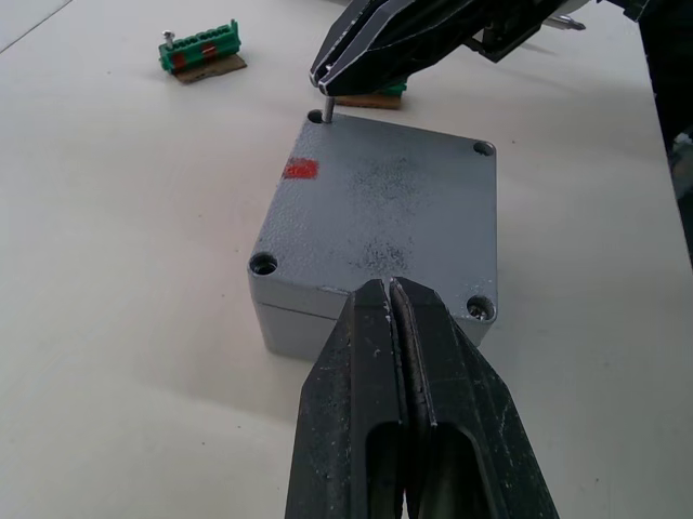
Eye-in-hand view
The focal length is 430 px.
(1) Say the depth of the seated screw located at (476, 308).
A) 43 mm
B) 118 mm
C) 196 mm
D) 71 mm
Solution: B
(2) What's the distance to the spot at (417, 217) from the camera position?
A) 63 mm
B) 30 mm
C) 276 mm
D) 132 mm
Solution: D
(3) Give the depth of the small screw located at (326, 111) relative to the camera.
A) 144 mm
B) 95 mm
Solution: A
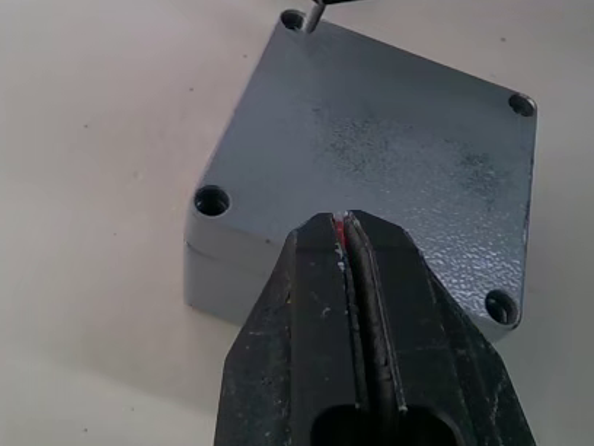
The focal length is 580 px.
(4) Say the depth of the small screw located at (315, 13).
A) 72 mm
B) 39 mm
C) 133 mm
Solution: C
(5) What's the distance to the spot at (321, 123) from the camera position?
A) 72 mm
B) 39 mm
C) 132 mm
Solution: C
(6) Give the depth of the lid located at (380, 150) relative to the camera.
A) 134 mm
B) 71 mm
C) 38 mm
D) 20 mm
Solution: A
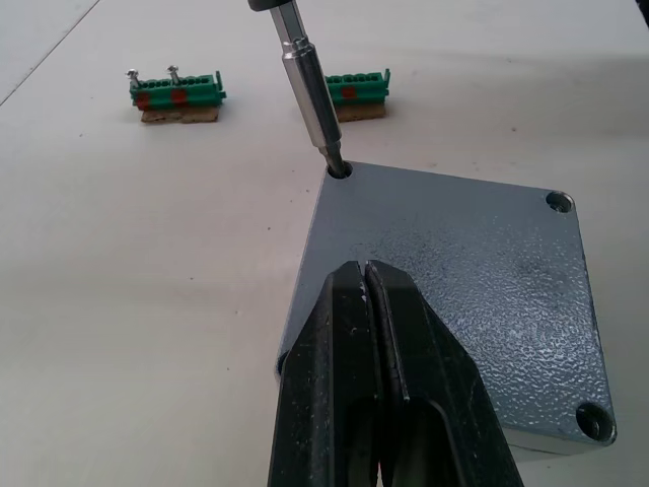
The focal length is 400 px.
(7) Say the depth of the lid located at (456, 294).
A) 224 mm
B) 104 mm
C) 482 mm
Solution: B
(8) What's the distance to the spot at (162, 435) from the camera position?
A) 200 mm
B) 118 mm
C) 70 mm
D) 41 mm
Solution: B
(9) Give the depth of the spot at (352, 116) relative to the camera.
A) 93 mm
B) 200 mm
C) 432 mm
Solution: B
